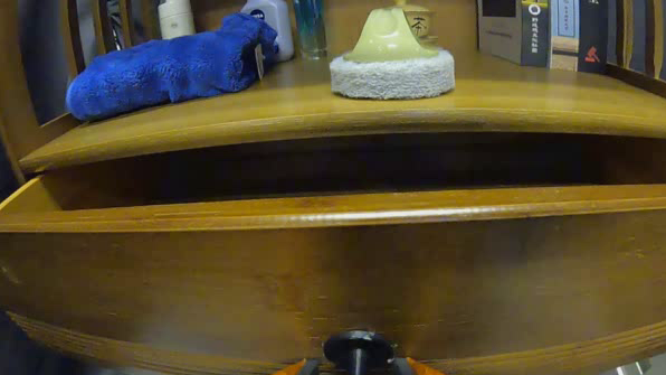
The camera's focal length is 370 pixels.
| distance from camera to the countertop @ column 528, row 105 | 0.18 metres |
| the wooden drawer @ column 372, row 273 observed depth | 0.12 metres |
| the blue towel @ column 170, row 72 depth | 0.25 metres |
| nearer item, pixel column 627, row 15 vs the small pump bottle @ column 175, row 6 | pixel column 627, row 15 |
